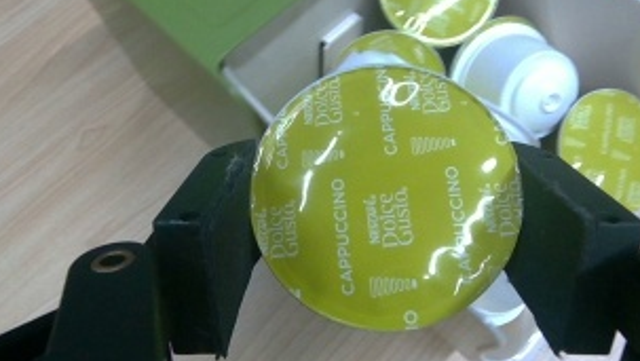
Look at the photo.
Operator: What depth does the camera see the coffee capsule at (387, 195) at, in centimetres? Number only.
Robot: 7.7
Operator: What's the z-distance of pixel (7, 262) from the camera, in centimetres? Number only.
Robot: 25.8
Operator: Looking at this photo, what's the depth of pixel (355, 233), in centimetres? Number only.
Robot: 7.7
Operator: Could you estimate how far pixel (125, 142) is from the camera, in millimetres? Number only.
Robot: 281
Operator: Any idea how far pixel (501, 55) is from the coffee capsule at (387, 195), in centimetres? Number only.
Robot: 13.5
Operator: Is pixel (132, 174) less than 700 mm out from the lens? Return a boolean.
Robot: True
